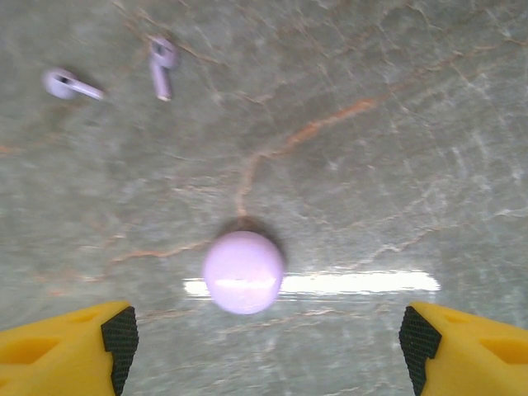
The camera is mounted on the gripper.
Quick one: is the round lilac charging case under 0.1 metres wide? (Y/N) Y
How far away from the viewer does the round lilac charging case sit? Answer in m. about 0.18 metres
